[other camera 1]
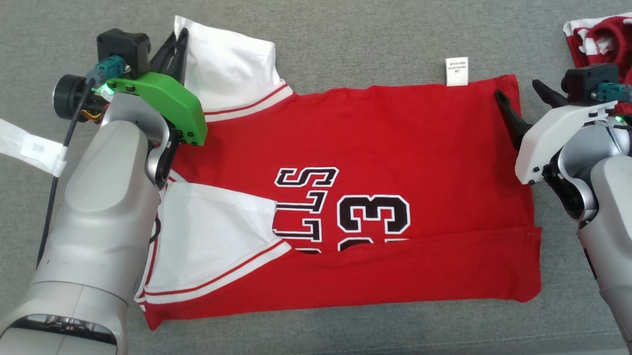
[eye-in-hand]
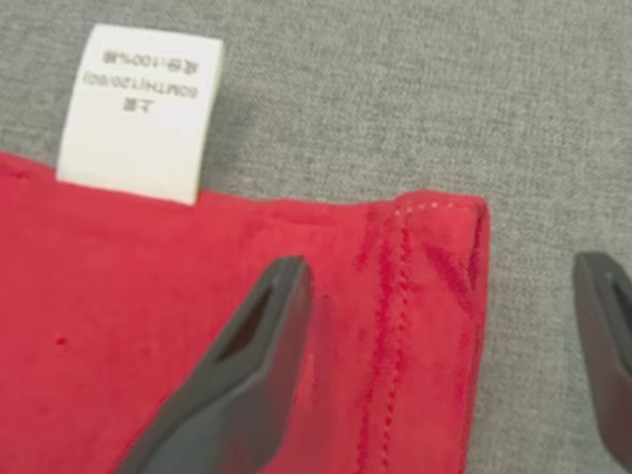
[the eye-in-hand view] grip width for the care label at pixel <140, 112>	3 cm
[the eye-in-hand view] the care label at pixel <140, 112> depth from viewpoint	13 cm
